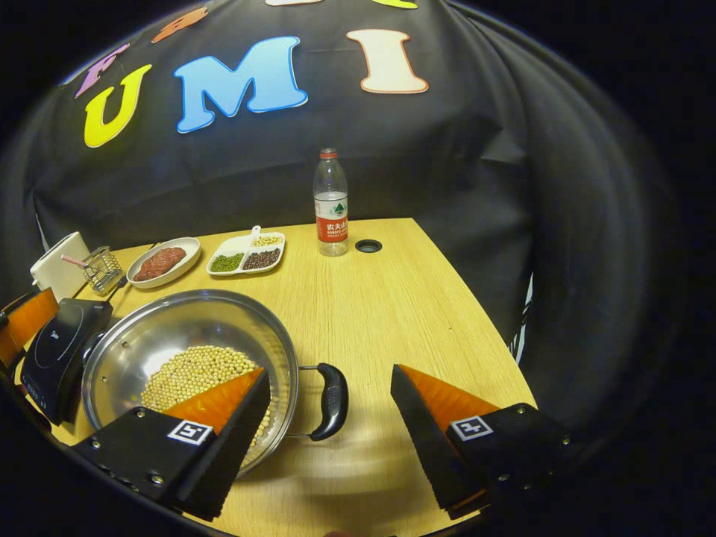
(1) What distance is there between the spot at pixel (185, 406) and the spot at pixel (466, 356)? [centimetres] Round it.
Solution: I get 28 centimetres.
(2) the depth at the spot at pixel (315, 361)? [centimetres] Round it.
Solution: I'd estimate 26 centimetres.
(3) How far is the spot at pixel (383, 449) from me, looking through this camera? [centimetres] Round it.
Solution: The spot at pixel (383, 449) sits about 16 centimetres away.
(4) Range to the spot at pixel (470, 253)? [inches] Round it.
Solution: About 24 inches.
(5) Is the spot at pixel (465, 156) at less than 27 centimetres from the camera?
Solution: No.
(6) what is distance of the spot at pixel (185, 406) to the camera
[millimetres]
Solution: Somewhere near 74 millimetres.
